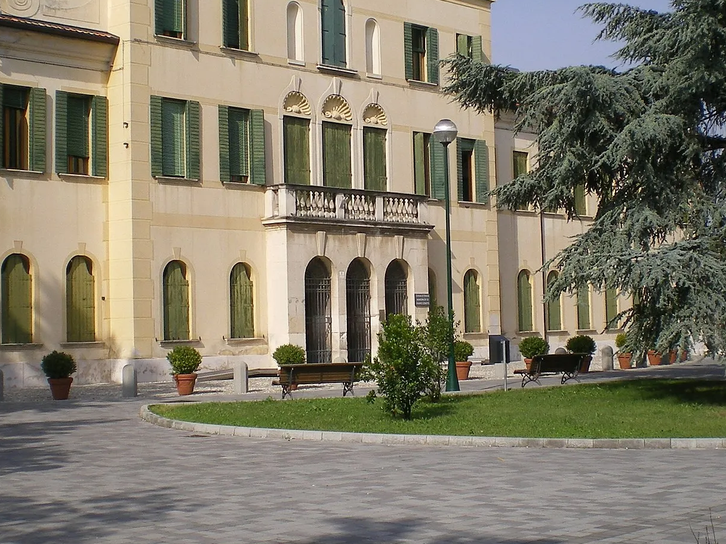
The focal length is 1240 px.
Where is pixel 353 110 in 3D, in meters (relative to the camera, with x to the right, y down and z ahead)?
(-0.27, -4.79, 36.49)

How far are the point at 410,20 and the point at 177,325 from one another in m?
13.0

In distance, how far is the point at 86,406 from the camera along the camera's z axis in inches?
945

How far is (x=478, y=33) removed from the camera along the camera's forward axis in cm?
4087

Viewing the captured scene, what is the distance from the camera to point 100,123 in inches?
1221

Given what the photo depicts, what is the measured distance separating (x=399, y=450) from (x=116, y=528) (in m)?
6.35

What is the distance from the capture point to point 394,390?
18679 mm

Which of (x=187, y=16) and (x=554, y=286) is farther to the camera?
(x=187, y=16)

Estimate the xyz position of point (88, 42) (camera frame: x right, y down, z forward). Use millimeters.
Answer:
(-6800, -5689, 30510)

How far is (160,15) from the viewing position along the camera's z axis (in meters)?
31.6

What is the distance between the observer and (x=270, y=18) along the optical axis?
113 feet

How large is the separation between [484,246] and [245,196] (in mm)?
10375

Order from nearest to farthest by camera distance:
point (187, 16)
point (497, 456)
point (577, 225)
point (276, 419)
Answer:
point (497, 456) < point (276, 419) < point (187, 16) < point (577, 225)

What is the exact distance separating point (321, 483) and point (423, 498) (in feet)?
4.79

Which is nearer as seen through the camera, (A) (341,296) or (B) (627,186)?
(B) (627,186)

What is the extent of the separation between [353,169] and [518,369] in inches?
305

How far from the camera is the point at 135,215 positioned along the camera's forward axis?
3061 cm

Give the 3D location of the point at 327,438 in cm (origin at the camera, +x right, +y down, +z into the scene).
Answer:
(-48, 225, 1684)

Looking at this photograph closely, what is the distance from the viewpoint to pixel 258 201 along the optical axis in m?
33.8

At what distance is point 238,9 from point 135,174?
6.07 meters

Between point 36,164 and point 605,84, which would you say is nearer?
point 605,84

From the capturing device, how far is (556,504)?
10.6m

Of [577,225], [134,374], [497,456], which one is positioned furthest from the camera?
[577,225]
